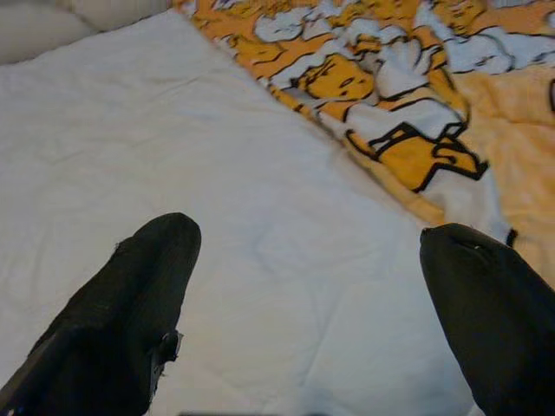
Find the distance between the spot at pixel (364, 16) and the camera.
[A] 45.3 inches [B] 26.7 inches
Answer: B
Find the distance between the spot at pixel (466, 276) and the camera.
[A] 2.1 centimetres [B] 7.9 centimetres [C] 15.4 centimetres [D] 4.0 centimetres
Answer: B
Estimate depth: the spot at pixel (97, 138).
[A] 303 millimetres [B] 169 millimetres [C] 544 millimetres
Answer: C
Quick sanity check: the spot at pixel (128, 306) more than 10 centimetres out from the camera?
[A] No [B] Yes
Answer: A
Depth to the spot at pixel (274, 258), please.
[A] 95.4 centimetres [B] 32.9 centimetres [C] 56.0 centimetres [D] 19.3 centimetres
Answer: B
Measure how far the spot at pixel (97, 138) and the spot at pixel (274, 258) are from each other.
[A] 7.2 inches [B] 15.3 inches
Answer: B
